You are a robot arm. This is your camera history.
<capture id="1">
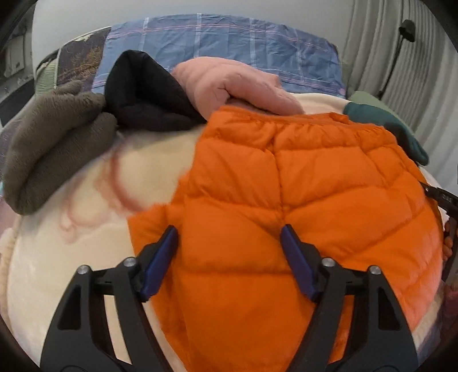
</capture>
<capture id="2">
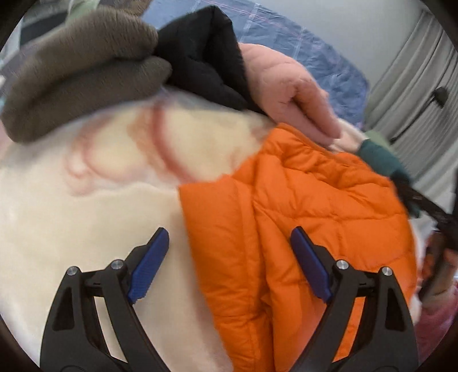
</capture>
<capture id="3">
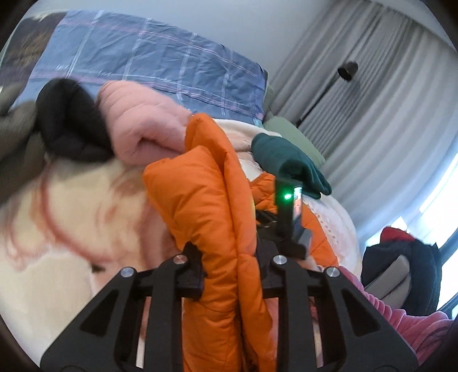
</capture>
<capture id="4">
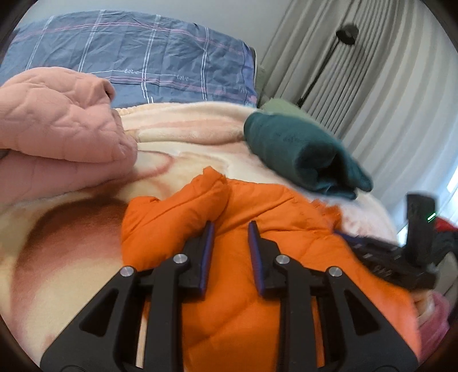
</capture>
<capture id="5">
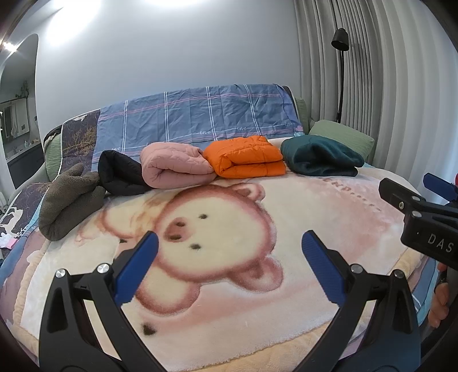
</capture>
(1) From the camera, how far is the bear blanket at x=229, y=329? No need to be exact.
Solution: 6 inches
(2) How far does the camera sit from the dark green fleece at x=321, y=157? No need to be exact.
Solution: 20 inches
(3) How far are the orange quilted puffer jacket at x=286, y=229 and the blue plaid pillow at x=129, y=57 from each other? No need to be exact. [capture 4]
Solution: 33 inches
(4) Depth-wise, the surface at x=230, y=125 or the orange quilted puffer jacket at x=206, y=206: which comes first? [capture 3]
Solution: The orange quilted puffer jacket at x=206, y=206
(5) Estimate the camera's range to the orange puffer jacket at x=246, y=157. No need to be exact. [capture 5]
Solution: 20 inches
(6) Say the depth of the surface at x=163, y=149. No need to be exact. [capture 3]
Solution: 12 inches
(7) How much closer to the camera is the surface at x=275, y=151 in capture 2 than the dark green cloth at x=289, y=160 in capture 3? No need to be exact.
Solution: 14 inches
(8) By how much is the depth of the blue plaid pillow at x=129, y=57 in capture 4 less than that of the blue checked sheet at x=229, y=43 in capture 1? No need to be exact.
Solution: 8 inches
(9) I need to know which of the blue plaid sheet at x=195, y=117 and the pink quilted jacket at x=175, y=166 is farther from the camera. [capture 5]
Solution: The blue plaid sheet
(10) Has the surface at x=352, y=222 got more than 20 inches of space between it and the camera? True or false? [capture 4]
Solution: False
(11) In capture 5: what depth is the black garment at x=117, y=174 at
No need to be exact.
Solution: 17 inches
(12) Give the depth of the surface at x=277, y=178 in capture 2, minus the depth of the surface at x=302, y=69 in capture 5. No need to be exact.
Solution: -46 inches
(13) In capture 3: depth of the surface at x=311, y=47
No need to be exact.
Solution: 42 inches
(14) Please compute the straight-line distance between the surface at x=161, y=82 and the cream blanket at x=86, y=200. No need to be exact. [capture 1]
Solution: 8 inches
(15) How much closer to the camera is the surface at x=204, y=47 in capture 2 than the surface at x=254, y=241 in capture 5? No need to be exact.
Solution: 4 inches
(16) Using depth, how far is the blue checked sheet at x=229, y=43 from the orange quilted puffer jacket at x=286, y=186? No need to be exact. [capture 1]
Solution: 38 inches
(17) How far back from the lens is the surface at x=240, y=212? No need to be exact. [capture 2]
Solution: 4 inches
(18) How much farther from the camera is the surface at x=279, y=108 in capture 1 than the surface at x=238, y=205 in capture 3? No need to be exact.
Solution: 7 inches
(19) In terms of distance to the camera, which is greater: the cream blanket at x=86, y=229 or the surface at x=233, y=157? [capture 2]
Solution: The surface at x=233, y=157
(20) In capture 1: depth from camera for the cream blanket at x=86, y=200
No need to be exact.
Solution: 6 inches
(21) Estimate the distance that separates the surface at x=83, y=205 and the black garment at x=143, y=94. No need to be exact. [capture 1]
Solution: 7 inches
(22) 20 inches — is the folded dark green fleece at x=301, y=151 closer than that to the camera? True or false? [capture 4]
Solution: True
